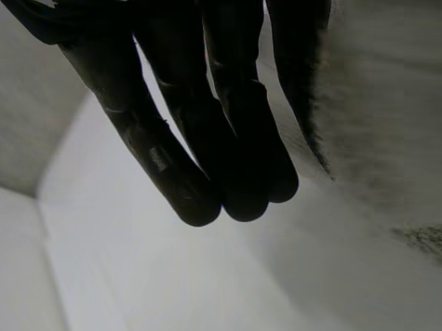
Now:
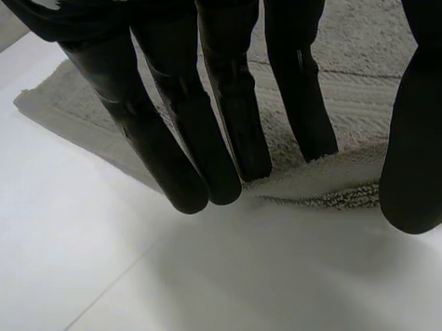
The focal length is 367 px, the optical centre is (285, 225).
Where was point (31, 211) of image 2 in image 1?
[176, 231]
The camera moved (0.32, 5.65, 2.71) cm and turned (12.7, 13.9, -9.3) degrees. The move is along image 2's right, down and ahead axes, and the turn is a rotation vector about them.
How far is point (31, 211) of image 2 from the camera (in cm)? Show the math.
Match in image 1: (176, 231)
Lens distortion: small
Without the rotation = (176, 231) rotated by (-12.7, -13.9, 9.3) degrees = (58, 291)
Parallax in y = 291 - 211 = 80 px
Pixels from centre = 291 - 225 = 66 px
Depth = (focal length * move down - pixels from centre * move ahead) / parallax = (367 * 5.65 - 66 * 2.71) / 80 = (2073.55 - 178.86) / 80 = 1894.69 / 80 = 23.7 cm
